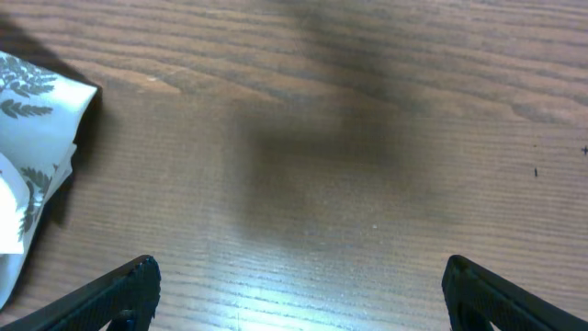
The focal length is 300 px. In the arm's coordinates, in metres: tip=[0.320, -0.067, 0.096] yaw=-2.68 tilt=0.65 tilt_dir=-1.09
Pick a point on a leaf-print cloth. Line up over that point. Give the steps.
Leaf-print cloth: at (46, 99)
Spot straight below the gripper: (297, 246)
Error right in the image: about -0.164 m
Error up in the image: about 0.092 m
Image right, in the arm's axes = (cos(yaw), sin(yaw)) = (cos(-2.68), sin(-2.68)) = (-0.895, -0.445)
Image up, in the arm's axes = (-sin(yaw), cos(yaw)) = (0.445, -0.895)
Move = error right * image right + error up * image up = -0.164 * (-0.895, -0.445) + 0.092 * (0.445, -0.895) = (0.188, -0.009) m
Goal = tip + move = (0.320, -0.067) + (0.188, -0.009) = (0.508, -0.076) m
Length of the move = sqrt(0.188^2 + (-0.009)^2) = 0.188 m
Lined up already (within 0.02 m)? 0.188 >= 0.02, so no
